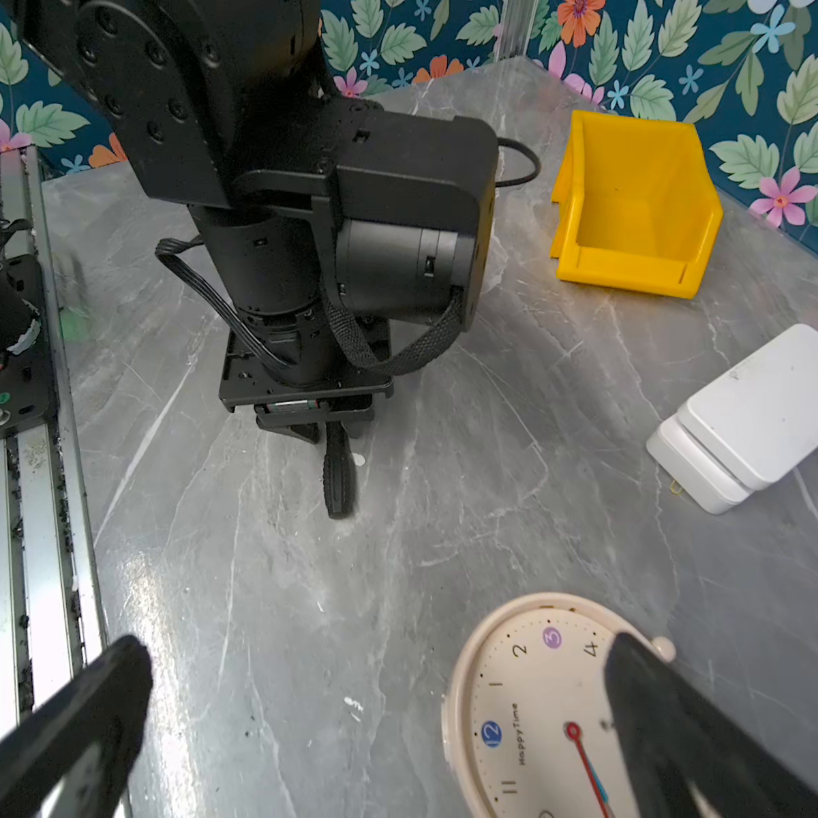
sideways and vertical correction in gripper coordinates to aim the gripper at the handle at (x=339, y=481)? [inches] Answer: 0.6in left / 4.4in down
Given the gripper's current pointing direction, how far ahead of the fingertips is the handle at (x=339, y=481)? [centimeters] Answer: around 20.6cm
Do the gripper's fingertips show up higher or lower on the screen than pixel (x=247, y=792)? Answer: higher
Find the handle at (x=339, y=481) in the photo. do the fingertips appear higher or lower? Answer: lower
